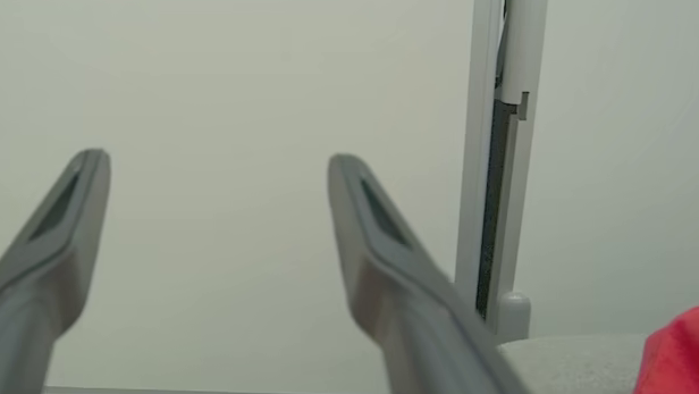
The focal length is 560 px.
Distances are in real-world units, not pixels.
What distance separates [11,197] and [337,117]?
434 mm

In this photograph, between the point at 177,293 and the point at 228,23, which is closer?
the point at 228,23

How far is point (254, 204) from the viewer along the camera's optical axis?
2.298 feet

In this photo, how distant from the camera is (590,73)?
69.0 centimetres

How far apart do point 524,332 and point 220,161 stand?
17.92 inches

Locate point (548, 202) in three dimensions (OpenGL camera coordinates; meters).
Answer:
(0.236, -0.005, -0.747)

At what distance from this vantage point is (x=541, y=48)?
673 mm

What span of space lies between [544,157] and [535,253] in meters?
0.128

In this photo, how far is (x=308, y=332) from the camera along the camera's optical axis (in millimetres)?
775

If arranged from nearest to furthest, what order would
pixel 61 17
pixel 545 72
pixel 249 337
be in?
pixel 61 17, pixel 545 72, pixel 249 337

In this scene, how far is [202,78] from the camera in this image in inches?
25.00

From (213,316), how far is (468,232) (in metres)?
0.347

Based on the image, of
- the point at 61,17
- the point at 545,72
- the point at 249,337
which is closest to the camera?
the point at 61,17

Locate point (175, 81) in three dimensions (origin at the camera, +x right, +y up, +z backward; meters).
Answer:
(-0.206, 0.137, -0.631)

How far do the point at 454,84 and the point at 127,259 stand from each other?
1.527 ft

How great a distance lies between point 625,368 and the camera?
1.523 feet

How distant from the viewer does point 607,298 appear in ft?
2.642

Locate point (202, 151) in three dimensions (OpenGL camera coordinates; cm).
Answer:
(-18.1, 5.5, -66.7)

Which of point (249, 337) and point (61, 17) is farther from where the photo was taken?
point (249, 337)

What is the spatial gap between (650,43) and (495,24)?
0.173 metres

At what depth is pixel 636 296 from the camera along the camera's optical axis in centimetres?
80.8

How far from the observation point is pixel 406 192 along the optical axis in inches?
28.23
